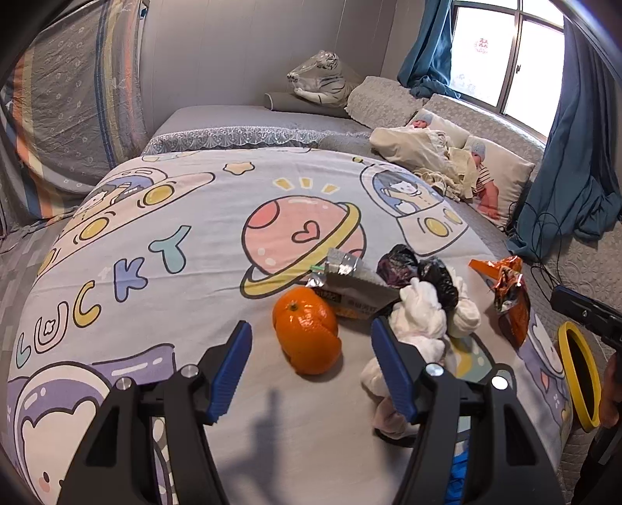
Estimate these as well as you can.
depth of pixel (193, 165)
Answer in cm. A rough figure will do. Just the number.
36
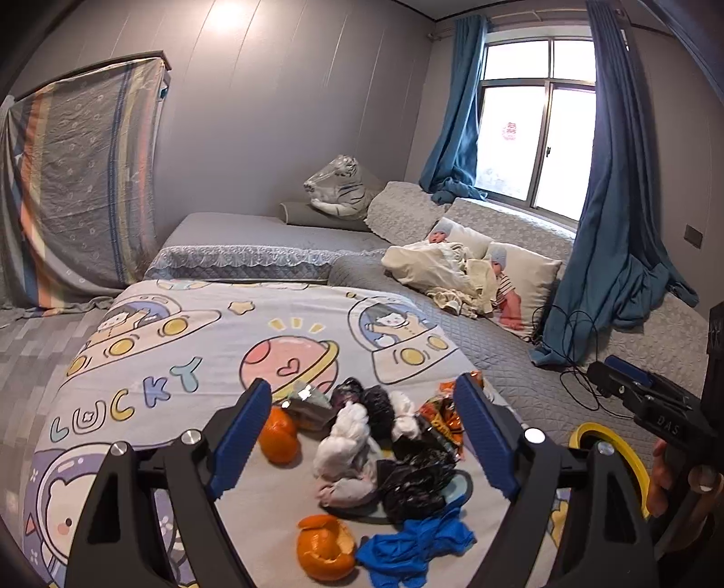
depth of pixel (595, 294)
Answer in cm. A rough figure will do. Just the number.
84
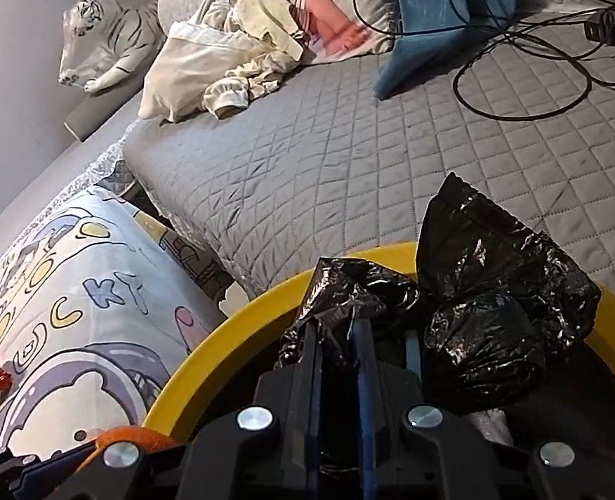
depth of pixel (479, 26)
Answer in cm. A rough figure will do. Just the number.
57
